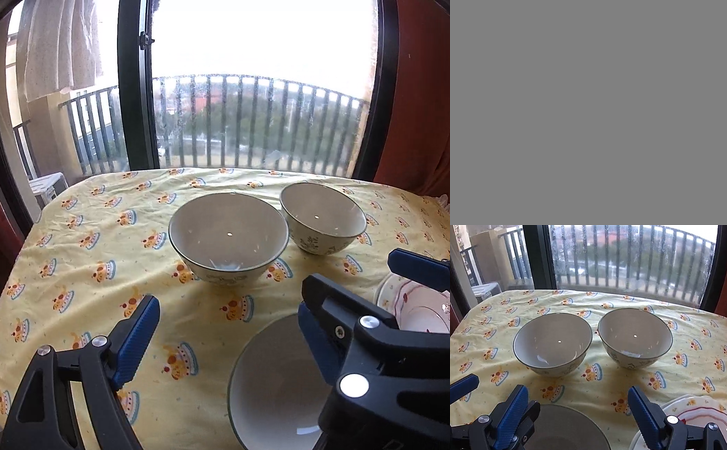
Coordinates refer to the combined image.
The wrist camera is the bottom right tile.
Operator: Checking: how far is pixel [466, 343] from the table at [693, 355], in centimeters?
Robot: About 54.6 cm
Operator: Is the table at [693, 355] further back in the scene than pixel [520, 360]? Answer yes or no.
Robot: Yes
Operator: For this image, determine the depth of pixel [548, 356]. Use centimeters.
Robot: About 25.3 cm
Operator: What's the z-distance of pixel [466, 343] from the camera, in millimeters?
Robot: About 319 mm
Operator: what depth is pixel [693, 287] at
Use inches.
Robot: About 20.4 in
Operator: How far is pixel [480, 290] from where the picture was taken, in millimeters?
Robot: About 1234 mm
